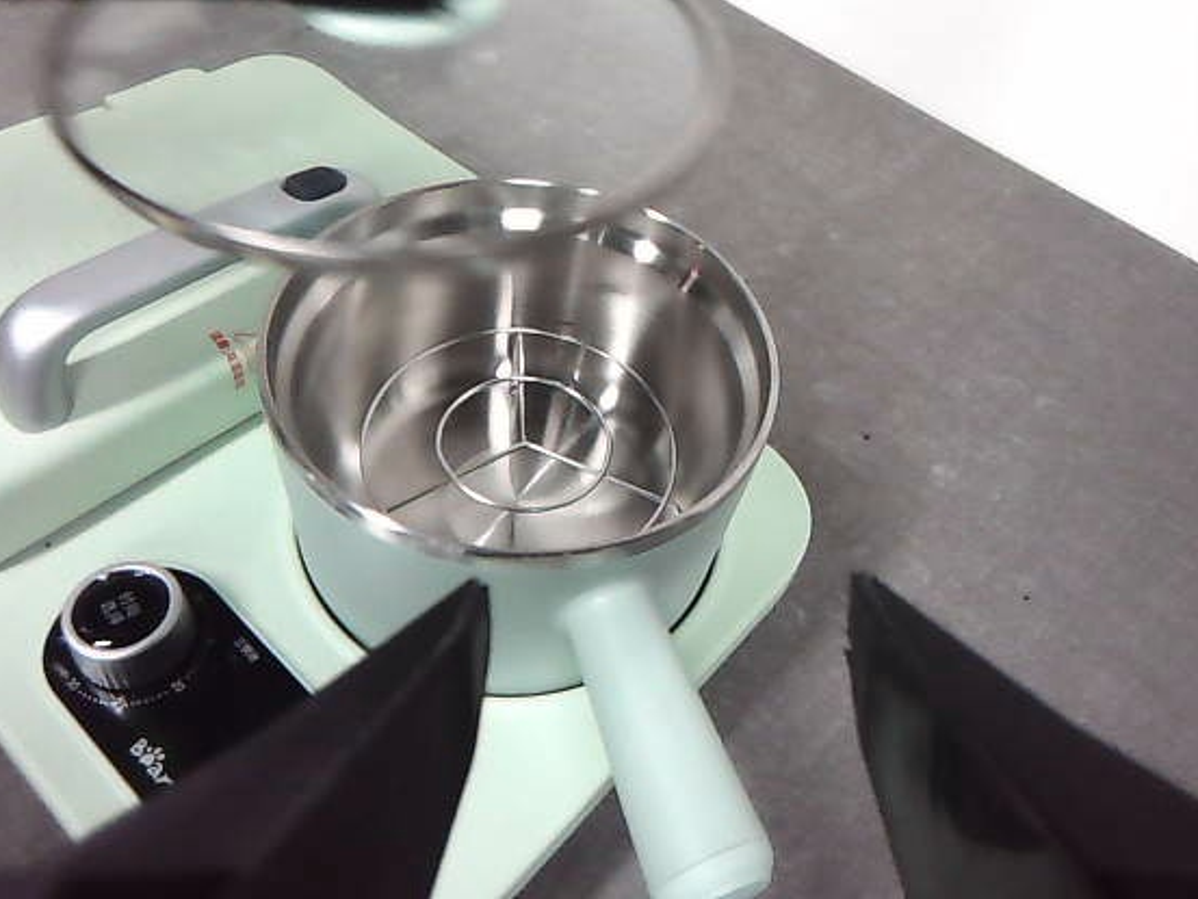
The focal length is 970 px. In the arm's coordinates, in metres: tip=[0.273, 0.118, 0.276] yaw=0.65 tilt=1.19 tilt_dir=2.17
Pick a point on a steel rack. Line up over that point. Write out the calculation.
Steel rack: at (525, 427)
Where the gripper would land: below the image
Gap right in the image: about -0.031 m
Gap up in the image: about 0.178 m
Image right, in the arm's axes = (cos(yaw), sin(yaw)) = (cos(0.65), sin(0.65)) = (0.796, 0.605)
Image up, in the arm's axes = (-sin(yaw), cos(yaw)) = (-0.605, 0.796)
Move = gap right * image right + gap up * image up = -0.031 * (0.796, 0.605) + 0.178 * (-0.605, 0.796) = (-0.132, 0.123) m
New position = tip + move = (0.273, 0.118) + (-0.132, 0.123) = (0.141, 0.241) m
Distance to move = sqrt((-0.132)^2 + 0.123^2) = 0.180 m
Lined up before moving (within 0.02 m)? 0.180 >= 0.02, so no
